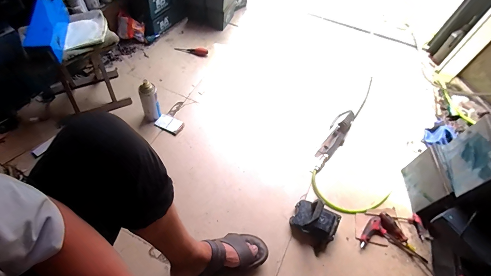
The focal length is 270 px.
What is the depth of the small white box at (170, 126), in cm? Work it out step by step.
Edge pixels: (158, 118), (181, 130)
Real size ≈ 10.3 cm
Size in the image = √((181 − 158)² + (130 − 118)²) = 26 px
Distance = focal length × real size / size in the image = 270 × 10.3 / 26 = 107.0 cm
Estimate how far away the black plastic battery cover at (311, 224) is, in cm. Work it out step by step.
Edge pixels: (294, 206), (333, 240)
Real size ≈ 15.3 cm
Size in the image = √((333 − 294)² + (240 − 206)²) = 52 px
Distance = focal length × real size / size in the image = 270 × 15.3 / 52 = 79.4 cm
